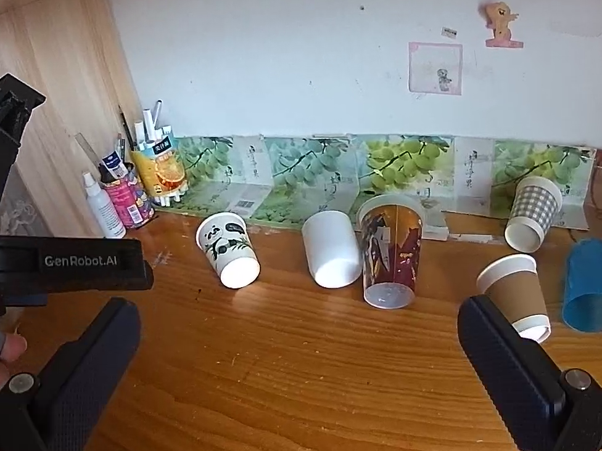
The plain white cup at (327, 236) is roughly 62 mm across.
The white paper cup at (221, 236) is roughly 58 mm across.
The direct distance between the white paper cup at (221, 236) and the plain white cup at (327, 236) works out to 137 mm.
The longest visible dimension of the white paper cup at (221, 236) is 104 mm.
